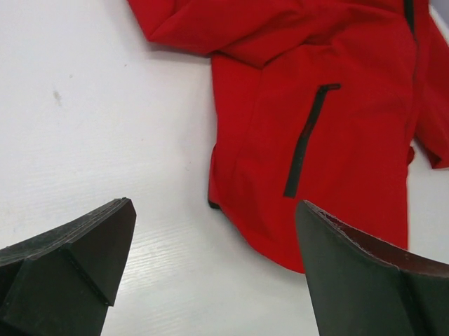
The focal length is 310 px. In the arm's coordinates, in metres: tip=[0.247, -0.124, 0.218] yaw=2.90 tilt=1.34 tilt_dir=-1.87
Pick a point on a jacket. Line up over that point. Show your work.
Jacket: at (343, 119)
Where the gripper would land: (175, 266)
Gap right in the image ≈ 0.204 m
Gap up in the image ≈ 0.188 m
Image right, in the arm's axes = (cos(yaw), sin(yaw)) = (cos(2.90), sin(2.90)) = (-0.971, 0.239)
Image up, in the arm's axes = (-sin(yaw), cos(yaw)) = (-0.239, -0.971)
Move = gap right × image right + gap up × image up = 0.204 × (-0.971, 0.239) + 0.188 × (-0.239, -0.971) = (-0.243, -0.134) m
New position = tip + move = (0.247, -0.124) + (-0.243, -0.134) = (0.004, -0.258) m
Distance to move = √((-0.243)² + (-0.134)²) = 0.277 m
Lined up to begin with (within 0.02 m)? 0.277 ≥ 0.02, so no
